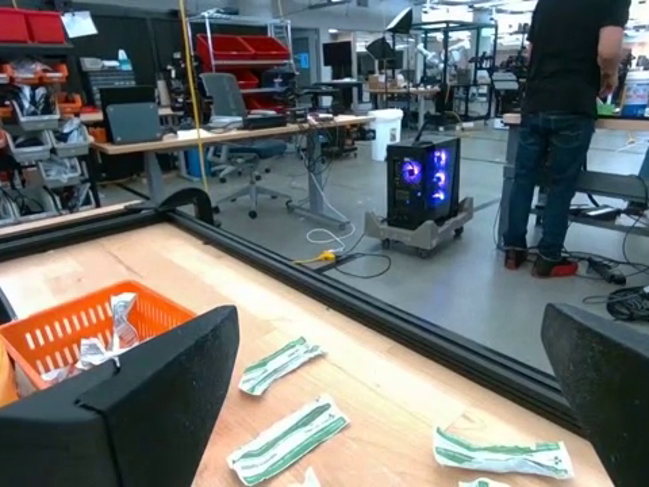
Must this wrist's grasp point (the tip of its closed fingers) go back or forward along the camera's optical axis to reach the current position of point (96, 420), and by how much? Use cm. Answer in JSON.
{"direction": "back", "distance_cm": 5.0}

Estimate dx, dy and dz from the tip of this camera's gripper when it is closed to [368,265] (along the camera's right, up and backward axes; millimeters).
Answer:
(220, -99, -2190)

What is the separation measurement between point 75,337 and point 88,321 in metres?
0.017

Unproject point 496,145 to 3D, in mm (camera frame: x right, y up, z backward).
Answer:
(1792, 1016, -4430)

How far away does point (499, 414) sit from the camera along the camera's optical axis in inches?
12.50

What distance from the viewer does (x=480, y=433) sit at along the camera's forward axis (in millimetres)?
300

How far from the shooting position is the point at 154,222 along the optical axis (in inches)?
31.25

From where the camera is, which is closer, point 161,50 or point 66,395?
point 66,395

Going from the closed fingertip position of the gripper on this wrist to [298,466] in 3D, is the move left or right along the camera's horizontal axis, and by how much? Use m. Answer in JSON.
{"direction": "left", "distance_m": 0.034}

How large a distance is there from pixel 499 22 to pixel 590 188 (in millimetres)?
3126

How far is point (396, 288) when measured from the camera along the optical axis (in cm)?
203.7

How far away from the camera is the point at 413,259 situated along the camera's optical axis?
2.361m

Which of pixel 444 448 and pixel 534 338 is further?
pixel 534 338

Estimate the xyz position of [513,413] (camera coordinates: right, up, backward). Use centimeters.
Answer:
(14.2, -12.8, -31.9)

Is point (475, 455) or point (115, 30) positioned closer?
point (475, 455)

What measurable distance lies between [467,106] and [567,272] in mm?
2829

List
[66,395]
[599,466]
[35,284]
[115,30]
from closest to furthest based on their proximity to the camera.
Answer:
[66,395] < [599,466] < [35,284] < [115,30]

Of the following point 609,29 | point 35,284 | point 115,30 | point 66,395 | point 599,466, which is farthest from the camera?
point 115,30

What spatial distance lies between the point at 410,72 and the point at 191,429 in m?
4.677

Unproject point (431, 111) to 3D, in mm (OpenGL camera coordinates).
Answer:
(1118, 1364, -4462)

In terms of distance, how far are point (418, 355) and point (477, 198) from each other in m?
3.152

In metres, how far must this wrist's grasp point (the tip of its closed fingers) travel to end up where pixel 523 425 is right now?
0.261

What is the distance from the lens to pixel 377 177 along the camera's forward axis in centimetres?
397.2

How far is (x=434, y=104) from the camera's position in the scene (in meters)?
4.457

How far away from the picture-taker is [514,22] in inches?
166.88

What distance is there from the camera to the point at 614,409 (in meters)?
0.078

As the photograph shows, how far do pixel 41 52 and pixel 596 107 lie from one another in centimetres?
230.7
